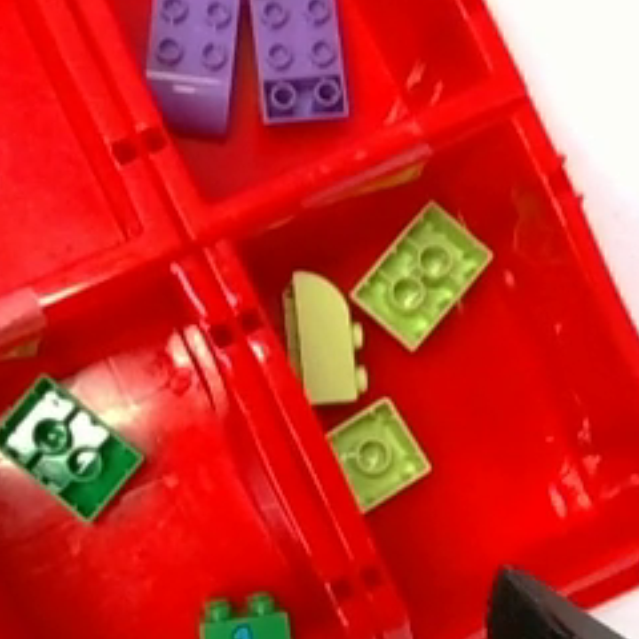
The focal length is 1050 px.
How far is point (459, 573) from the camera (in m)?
0.402
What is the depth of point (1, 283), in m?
0.389
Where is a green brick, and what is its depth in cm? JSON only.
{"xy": [437, 259], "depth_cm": 39.0}
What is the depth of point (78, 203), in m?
0.392
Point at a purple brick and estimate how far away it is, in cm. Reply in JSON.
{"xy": [296, 11], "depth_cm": 38.2}
